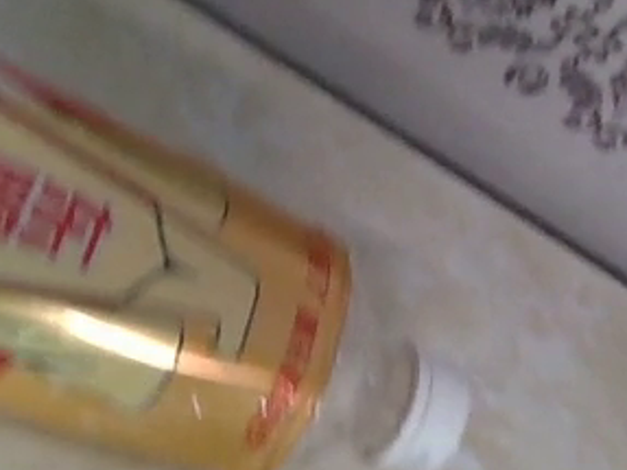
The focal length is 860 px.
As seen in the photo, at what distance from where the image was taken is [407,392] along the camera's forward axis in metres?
0.214

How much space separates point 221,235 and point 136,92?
8.8 cm

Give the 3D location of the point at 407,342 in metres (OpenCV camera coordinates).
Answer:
(0.029, 0.033, 0.265)

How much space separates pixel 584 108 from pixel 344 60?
0.079m

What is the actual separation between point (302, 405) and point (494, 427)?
11.1 centimetres

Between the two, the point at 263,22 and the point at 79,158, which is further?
the point at 263,22

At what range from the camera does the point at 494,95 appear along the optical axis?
27.1cm

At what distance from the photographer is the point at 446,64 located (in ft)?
0.879

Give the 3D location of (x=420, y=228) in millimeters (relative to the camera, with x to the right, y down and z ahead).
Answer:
(35, -2, 279)

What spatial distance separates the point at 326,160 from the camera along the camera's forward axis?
0.271 m

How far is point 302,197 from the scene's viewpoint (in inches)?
10.41

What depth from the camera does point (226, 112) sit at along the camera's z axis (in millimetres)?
262

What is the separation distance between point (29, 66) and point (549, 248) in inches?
7.03

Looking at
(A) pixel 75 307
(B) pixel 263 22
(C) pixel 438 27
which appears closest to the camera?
(A) pixel 75 307

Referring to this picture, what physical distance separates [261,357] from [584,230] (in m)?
0.172

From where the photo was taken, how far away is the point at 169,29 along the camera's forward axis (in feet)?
0.858

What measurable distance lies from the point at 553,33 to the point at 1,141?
0.154m

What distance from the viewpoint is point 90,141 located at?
17.6 cm

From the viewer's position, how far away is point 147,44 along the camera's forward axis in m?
0.257

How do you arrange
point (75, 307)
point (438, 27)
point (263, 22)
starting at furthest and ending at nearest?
point (263, 22) > point (438, 27) > point (75, 307)

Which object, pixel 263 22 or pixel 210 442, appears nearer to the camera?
pixel 210 442

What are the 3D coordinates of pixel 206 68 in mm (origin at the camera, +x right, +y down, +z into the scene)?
(-32, -50, 263)

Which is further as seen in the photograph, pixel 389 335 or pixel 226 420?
pixel 389 335
